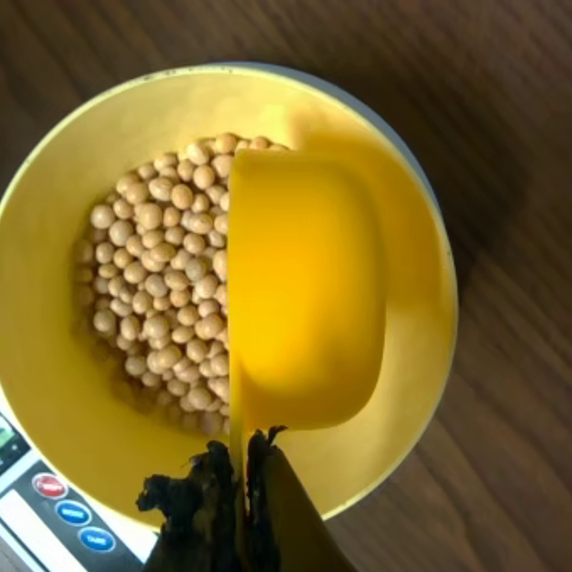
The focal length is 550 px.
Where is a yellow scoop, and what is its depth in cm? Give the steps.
Pixel: (306, 250)
Edges: (307, 152), (307, 427)
Apparent span = 427 - 152 = 275 px
Physical span ≈ 5.7 cm
Depth = focal length × physical span / apparent span = 550 × 5.7 / 275 = 11.4 cm
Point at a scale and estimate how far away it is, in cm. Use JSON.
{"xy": [81, 545], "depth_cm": 22.2}
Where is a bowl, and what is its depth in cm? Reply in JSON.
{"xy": [100, 441], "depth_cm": 15.9}
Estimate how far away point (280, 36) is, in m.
0.203
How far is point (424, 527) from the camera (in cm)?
22.5
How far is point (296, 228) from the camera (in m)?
0.106
